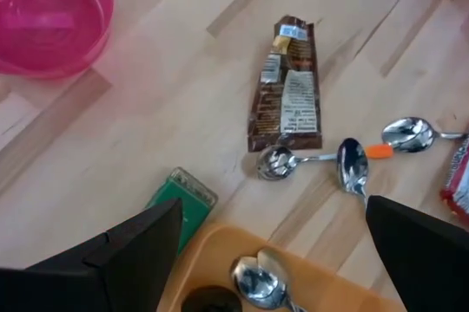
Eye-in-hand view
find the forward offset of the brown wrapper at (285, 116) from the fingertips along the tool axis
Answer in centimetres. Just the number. 18
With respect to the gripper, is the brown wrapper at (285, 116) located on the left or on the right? right
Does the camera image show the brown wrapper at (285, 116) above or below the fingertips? above
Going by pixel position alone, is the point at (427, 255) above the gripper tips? no
